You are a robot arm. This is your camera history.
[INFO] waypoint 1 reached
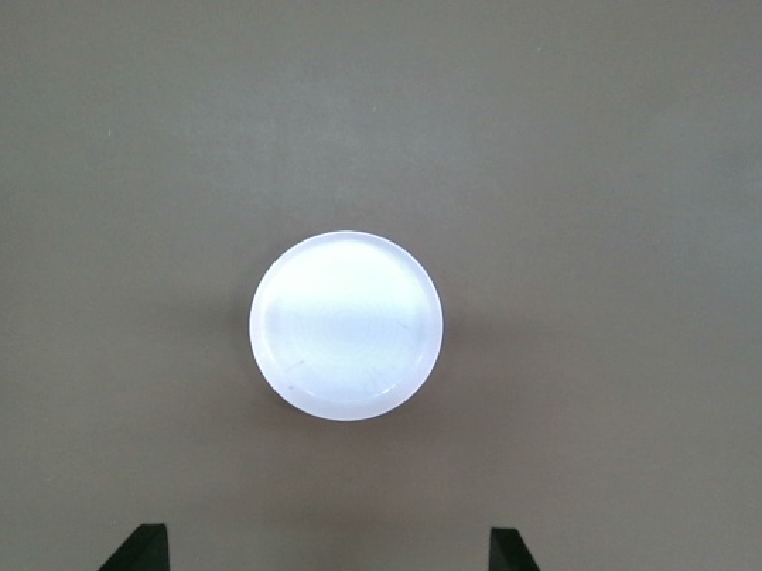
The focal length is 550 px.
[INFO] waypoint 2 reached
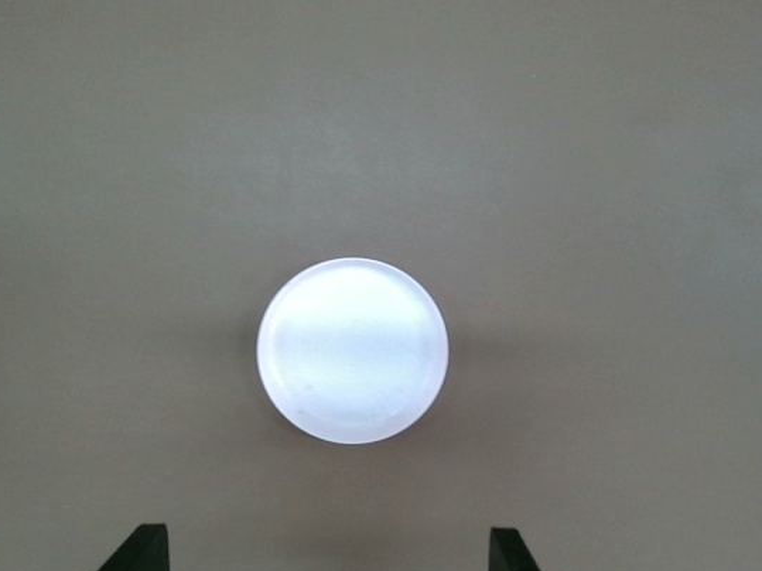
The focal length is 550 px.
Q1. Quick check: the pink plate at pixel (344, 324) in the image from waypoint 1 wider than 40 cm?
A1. nope

